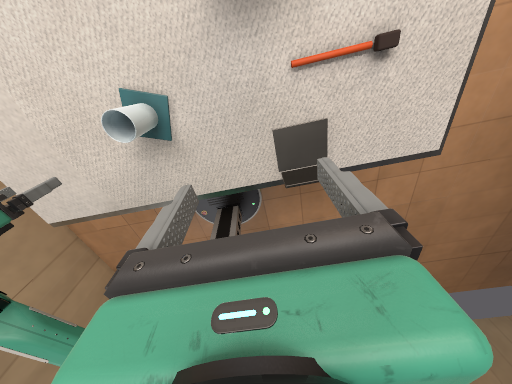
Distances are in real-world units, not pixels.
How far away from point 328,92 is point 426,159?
5.479ft

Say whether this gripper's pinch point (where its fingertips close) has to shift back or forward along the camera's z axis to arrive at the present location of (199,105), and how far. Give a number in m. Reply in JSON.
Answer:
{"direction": "forward", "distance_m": 0.371}

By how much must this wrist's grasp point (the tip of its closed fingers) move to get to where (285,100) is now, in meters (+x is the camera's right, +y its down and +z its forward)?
(0.087, -0.255, 0.368)

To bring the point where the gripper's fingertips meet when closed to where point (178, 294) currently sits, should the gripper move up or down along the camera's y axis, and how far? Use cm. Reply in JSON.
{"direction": "down", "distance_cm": 4.4}

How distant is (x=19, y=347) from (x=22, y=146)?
578 mm

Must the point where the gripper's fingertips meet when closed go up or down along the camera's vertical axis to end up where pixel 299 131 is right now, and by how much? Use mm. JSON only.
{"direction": "up", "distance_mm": 180}

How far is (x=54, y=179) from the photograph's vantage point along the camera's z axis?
403 millimetres

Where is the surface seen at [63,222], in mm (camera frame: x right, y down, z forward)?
(-837, 133, 800)

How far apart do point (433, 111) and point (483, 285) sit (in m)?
3.92

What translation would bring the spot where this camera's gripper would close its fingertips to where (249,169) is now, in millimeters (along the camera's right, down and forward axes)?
(-22, -70, 485)

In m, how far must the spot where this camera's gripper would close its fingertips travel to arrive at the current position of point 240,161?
0.48

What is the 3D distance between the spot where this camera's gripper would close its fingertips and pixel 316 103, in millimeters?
484

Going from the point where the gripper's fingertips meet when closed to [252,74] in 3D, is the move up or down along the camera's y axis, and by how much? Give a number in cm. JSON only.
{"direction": "up", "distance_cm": 30.8}

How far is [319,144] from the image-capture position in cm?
60.0

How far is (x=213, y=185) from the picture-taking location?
2.238 ft

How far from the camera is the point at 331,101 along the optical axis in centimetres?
53.7

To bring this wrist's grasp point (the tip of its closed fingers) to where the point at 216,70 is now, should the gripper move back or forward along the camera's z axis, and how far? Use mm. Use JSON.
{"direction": "forward", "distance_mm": 326}

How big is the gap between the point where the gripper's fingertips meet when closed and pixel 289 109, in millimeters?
459

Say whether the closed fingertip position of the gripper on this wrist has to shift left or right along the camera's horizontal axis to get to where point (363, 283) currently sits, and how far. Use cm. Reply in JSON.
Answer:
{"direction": "right", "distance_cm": 3.2}

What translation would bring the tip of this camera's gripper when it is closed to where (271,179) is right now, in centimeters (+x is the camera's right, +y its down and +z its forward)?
(5.8, -3.6, 50.9)
